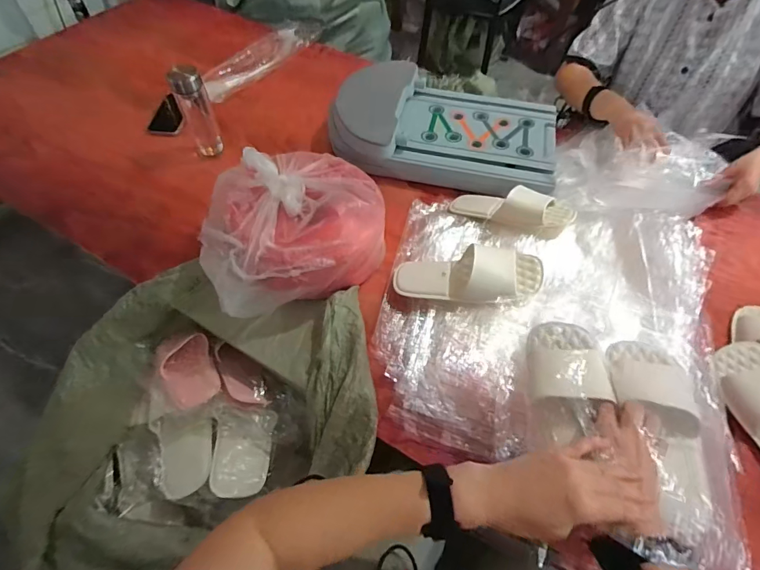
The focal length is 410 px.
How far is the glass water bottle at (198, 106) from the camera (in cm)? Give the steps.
Edge pixels: (179, 65), (213, 156)
Real size across the view ≈ 21.5 cm
Apparent size = √((213 - 179)² + (156 - 65)²) = 97 px
Depth = focal length × real size / apparent size = 410 × 21.5 / 97 = 90.9 cm
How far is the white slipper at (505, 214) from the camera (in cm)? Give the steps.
Edge pixels: (461, 195), (569, 224)
Real size across the view ≈ 22.2 cm
Apparent size = √((569 - 461)² + (224 - 195)²) = 112 px
Depth = focal length × real size / apparent size = 410 × 22.2 / 112 = 81.3 cm
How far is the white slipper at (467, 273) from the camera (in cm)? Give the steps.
Edge pixels: (393, 273), (543, 273)
Real size across the view ≈ 26.4 cm
Apparent size = 543 - 393 = 150 px
Depth = focal length × real size / apparent size = 410 × 26.4 / 150 = 72.2 cm
